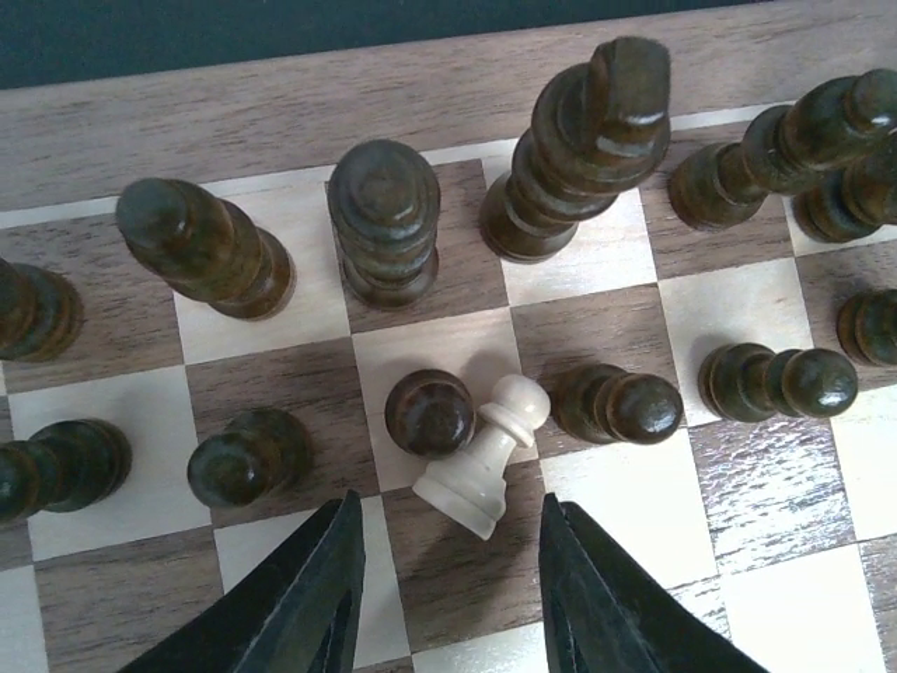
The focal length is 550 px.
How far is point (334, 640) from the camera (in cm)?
8.0
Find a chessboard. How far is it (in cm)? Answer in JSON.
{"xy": [764, 525], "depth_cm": 10.8}
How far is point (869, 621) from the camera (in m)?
0.109
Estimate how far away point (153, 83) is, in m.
0.102
